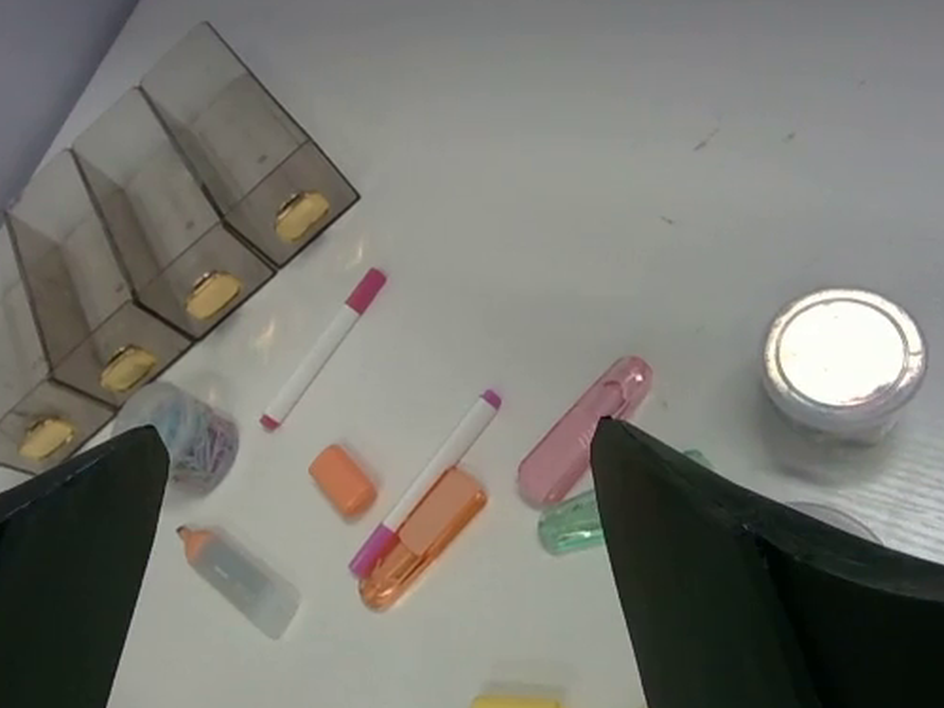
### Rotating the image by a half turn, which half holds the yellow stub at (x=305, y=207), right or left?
right

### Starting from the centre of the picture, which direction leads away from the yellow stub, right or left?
right

